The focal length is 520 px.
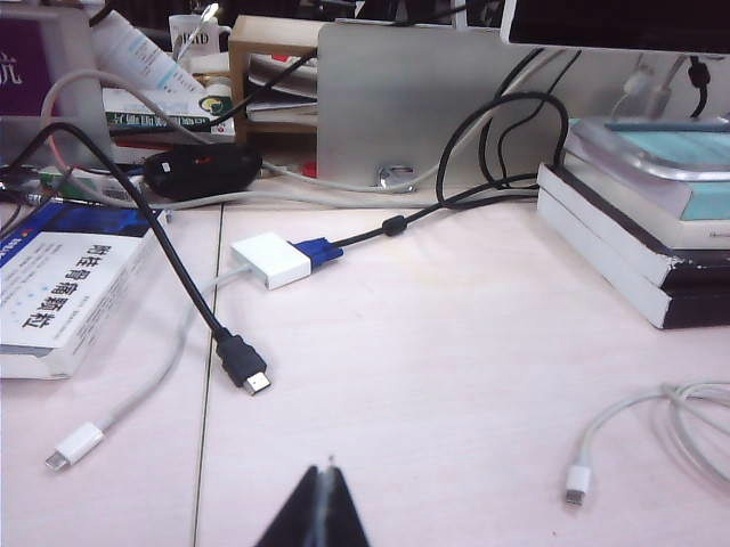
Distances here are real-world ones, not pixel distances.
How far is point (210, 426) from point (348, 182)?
0.354 meters

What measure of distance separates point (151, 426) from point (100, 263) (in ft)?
0.482

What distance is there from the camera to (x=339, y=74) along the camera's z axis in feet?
1.664

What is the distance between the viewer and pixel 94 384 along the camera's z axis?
0.300 m

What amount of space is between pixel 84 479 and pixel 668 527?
281 mm

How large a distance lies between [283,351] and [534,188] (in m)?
0.373

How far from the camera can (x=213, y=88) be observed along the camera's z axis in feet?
1.943

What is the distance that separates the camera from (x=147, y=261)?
0.410 m

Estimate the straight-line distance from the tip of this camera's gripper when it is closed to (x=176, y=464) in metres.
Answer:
0.195

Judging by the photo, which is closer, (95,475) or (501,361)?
(95,475)

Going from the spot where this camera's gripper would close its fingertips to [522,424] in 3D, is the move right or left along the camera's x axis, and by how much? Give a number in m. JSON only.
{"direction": "right", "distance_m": 0.094}

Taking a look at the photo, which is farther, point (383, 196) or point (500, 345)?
point (383, 196)

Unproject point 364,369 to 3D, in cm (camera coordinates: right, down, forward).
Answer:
(-0.7, 6.0, 32.8)

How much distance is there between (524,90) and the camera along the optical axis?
0.529m

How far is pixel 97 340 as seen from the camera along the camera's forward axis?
33.1 cm

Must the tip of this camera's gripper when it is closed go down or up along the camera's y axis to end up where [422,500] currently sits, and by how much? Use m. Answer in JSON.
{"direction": "down", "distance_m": 0.072}

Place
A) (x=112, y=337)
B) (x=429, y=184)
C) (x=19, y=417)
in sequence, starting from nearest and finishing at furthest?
(x=19, y=417) < (x=112, y=337) < (x=429, y=184)

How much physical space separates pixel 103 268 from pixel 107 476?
163 mm

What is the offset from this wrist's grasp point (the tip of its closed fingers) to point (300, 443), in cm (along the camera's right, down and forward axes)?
(-3.0, 5.2, 18.0)

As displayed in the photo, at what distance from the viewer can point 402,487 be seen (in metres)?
0.258

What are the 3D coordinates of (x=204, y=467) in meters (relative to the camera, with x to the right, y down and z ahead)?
(-0.084, 0.096, 0.258)

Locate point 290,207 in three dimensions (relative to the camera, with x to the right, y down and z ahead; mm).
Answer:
(-85, -68, 522)

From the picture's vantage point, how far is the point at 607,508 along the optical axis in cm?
25.7

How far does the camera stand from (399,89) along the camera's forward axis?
52.6 cm

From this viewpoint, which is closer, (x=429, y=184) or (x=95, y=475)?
(x=95, y=475)

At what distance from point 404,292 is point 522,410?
0.443ft

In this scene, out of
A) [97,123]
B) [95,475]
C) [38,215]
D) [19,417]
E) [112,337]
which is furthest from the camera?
[97,123]
